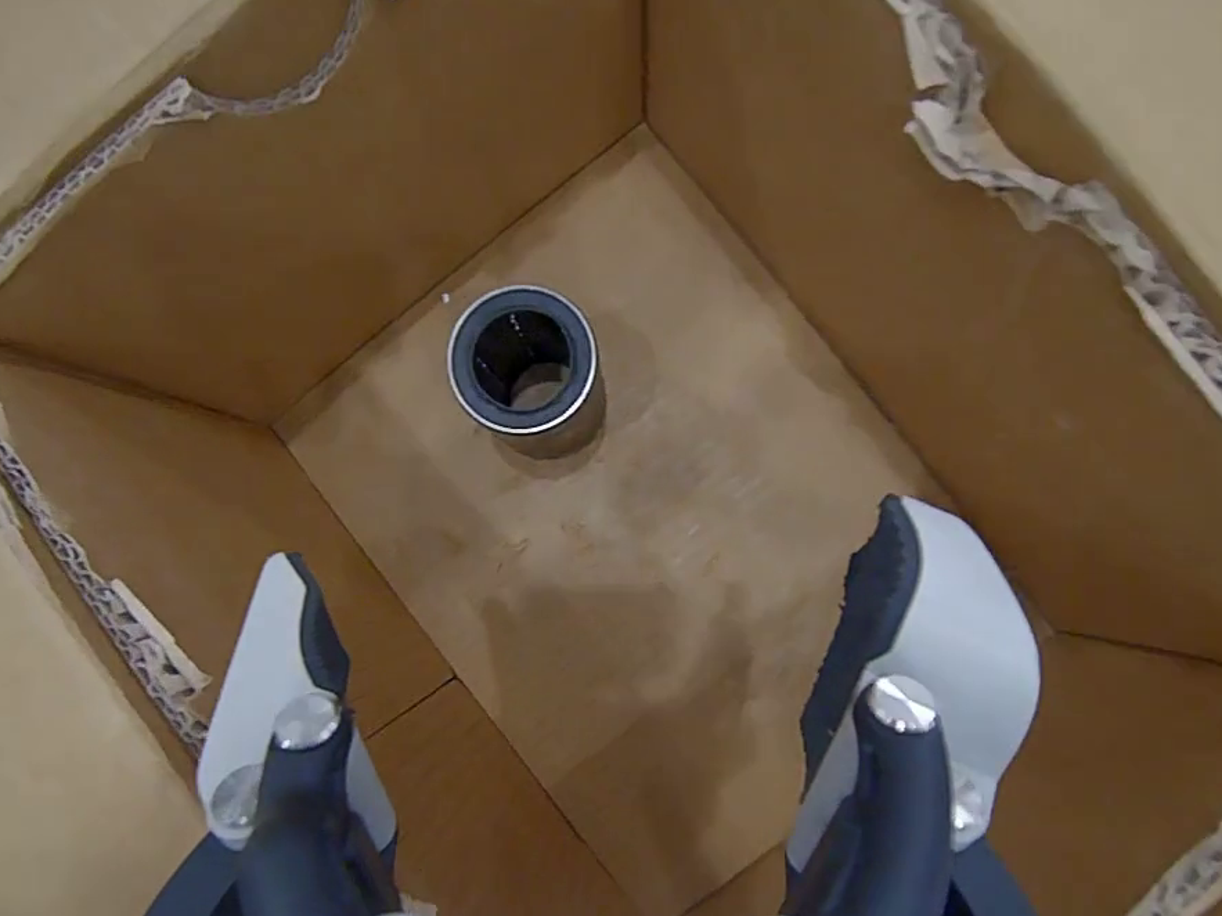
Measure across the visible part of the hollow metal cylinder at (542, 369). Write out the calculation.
True size ≈ 5.0 cm
Edge pixels: (451, 385), (597, 361)
Apparent size = sqrt((597 - 451)^2 + (385 - 361)^2) = 148 px
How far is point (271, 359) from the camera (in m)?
0.254
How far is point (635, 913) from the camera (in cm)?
27.6
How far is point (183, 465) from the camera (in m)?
0.208
